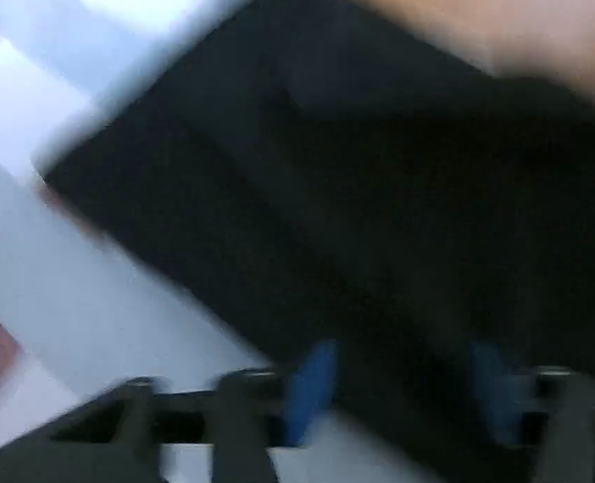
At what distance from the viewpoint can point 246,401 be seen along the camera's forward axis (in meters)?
0.100

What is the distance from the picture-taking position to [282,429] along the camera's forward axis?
10.0cm

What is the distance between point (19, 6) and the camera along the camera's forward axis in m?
0.353

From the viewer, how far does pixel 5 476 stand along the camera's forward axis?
0.219ft

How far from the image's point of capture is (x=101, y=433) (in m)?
0.093

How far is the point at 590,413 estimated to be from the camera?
8.0cm
